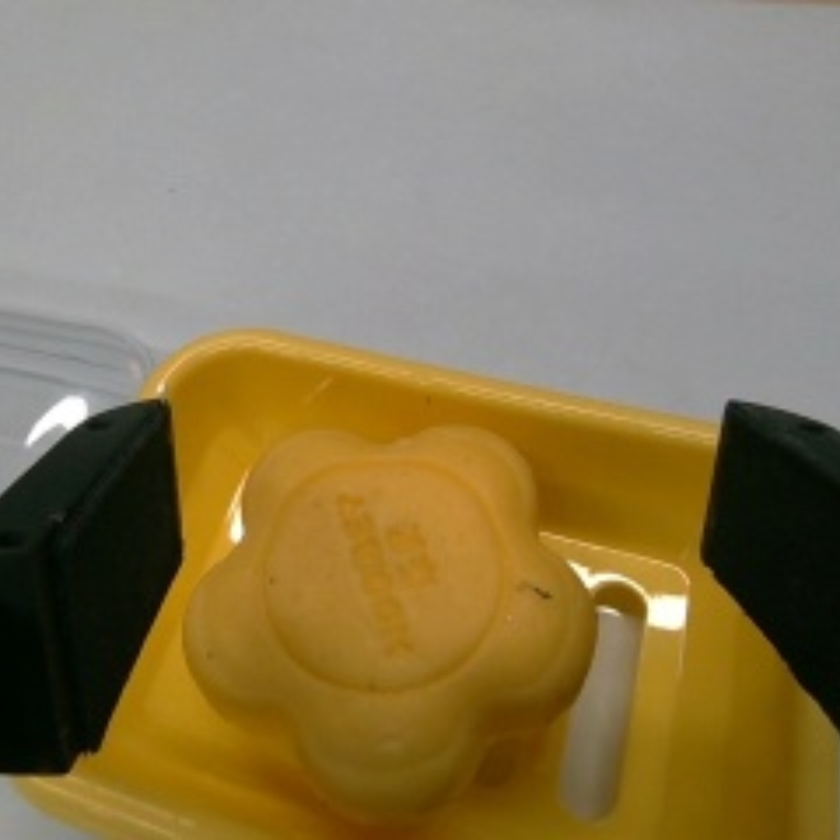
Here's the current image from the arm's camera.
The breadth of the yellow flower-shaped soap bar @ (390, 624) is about 5.9 cm.
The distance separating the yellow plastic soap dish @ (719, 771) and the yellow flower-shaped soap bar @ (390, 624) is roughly 6.5 cm.
